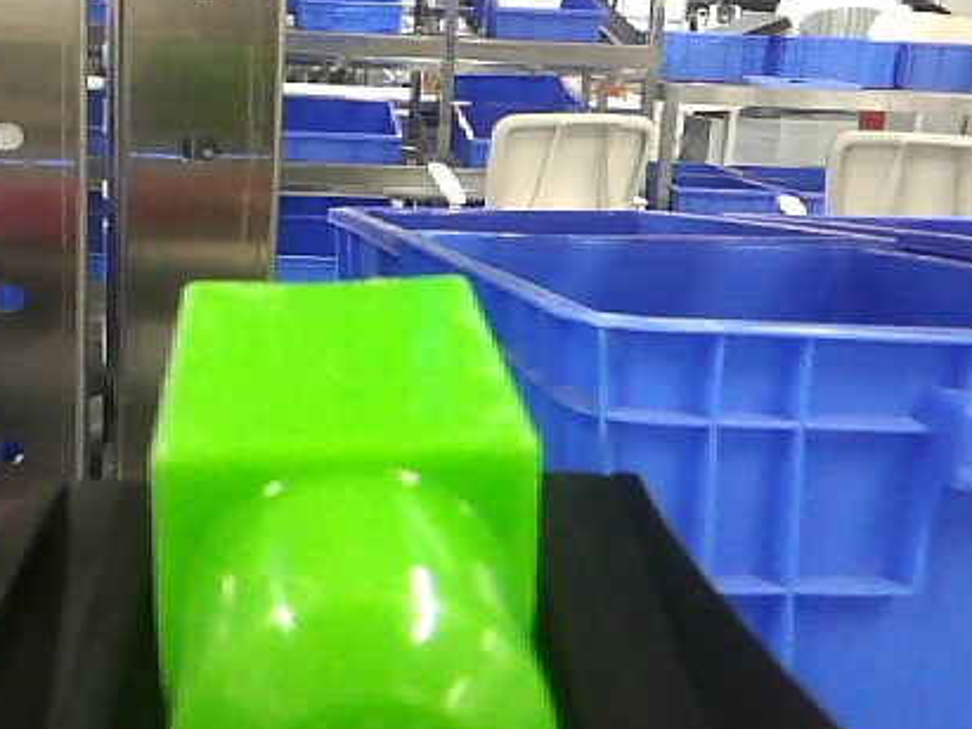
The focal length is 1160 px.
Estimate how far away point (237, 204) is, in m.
0.330
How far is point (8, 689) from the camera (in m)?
0.085
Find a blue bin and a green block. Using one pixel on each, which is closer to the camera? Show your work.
Blue bin: at (724, 417), depth ≈ 31.5 cm
Green block: at (346, 417), depth ≈ 9.1 cm
Comparison: 9.1 < 31.5
Closer to the camera: green block
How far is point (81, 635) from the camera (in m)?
0.093
